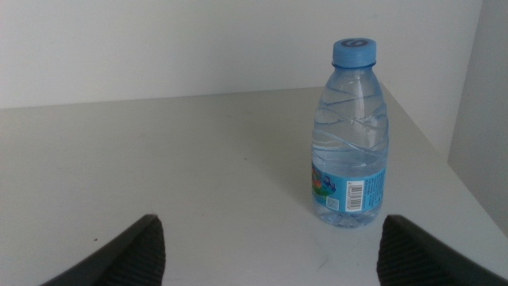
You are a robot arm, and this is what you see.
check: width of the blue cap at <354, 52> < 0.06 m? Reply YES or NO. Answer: YES
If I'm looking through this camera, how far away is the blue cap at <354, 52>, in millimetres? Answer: 264 mm
